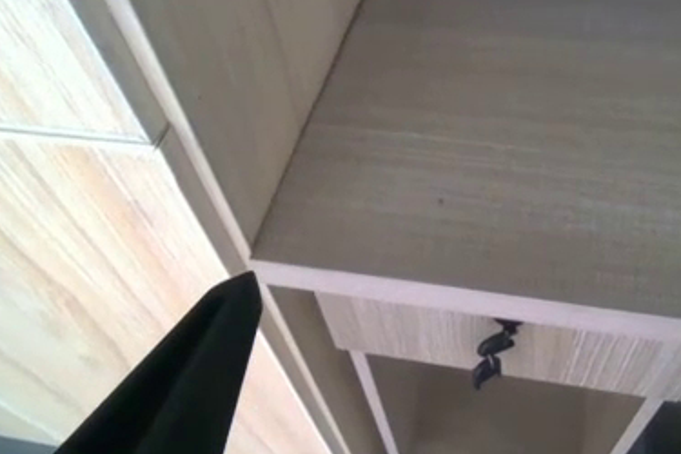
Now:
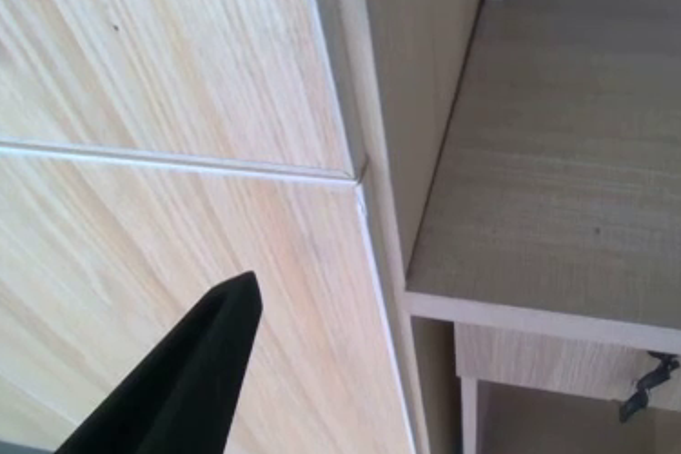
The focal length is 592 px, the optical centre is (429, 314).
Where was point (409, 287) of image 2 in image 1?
[254, 255]
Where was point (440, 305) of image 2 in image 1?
[286, 273]
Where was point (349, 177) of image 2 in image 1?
[145, 141]
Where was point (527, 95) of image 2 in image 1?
[396, 74]
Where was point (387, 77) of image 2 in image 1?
[173, 45]
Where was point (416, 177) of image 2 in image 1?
[256, 148]
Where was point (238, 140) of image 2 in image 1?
[37, 106]
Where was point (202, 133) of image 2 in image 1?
[2, 99]
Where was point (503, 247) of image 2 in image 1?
[349, 217]
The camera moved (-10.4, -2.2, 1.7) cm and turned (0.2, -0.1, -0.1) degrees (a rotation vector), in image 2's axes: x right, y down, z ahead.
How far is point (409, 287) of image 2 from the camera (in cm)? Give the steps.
Same point in image 1: (254, 255)
Lens distortion: small
Without the rotation = (254, 255) rotated by (-0.2, 0.1, 0.1) degrees = (255, 257)
Disparity in x = 255 − 409 = -154 px
Pixels from centre = 255 − 429 = -174 px
Depth = (focal length × move right − pixels from centre × move ahead) ÷ disparity = (592 × (-10.4) − (-174) × 1.7) ÷ (-154) = (-6156.8 − (-295.8)) ÷ (-154) = -5861 ÷ (-154) = 38.1 cm
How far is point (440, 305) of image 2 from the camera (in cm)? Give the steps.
Same point in image 1: (286, 273)
Lens distortion: small
Without the rotation = (286, 273) rotated by (-0.2, 0.1, 0.1) degrees = (287, 275)
Disparity in x = 287 − 440 = -153 px
Pixels from centre = 287 − 429 = -142 px
Depth = (focal length × move right − pixels from centre × move ahead) ÷ disparity = (592 × (-10.4) − (-142) × 1.7) ÷ (-153) = (-6156.8 − (-241.4)) ÷ (-153) = -5915.4 ÷ (-153) = 38.7 cm
